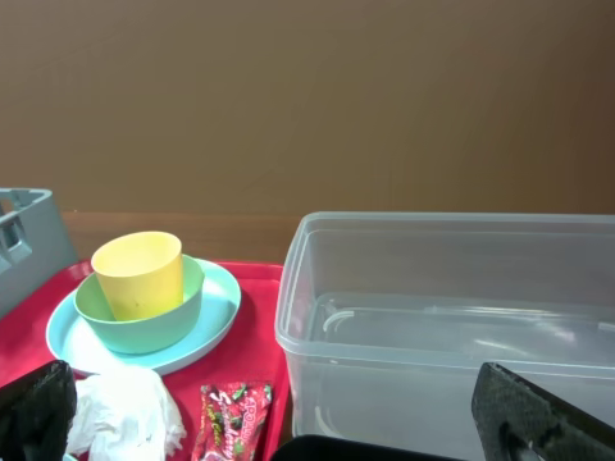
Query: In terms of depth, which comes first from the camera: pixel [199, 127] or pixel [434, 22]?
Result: pixel [434, 22]
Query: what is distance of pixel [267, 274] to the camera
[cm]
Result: 47
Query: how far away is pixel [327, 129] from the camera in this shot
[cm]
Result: 58
